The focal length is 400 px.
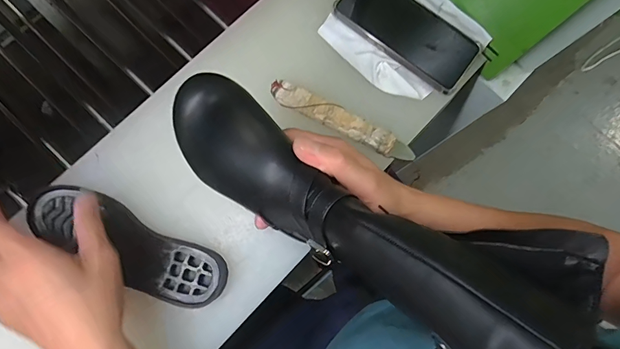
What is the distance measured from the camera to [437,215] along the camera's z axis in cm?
36.4

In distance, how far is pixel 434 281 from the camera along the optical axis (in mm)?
214

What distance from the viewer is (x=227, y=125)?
0.979ft

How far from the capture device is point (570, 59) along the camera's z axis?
1401 millimetres

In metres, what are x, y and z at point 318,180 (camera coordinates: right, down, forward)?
(0.007, 0.005, 0.302)

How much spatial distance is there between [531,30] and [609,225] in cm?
142.7

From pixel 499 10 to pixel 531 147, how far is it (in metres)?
1.053

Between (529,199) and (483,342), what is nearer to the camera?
(483,342)

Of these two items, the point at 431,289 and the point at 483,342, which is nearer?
the point at 483,342

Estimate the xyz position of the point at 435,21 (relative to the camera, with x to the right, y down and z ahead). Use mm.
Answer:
(151, -183, 483)

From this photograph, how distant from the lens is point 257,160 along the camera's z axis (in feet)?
1.008

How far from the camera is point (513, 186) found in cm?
133.9

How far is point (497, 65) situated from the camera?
18.61 inches

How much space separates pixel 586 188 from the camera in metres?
1.340

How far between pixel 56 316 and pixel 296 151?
0.219 m

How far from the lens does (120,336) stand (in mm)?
320

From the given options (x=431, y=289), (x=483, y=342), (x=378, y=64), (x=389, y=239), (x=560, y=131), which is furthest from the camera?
(x=560, y=131)

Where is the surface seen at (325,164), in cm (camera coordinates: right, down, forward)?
(1.2, -0.8, 30.7)

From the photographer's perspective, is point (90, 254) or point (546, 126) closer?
point (90, 254)

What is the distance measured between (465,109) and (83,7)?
0.689m

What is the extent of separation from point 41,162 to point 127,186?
193 millimetres

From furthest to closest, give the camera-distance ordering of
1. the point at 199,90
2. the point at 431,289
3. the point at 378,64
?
1. the point at 378,64
2. the point at 199,90
3. the point at 431,289

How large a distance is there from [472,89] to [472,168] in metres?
0.864
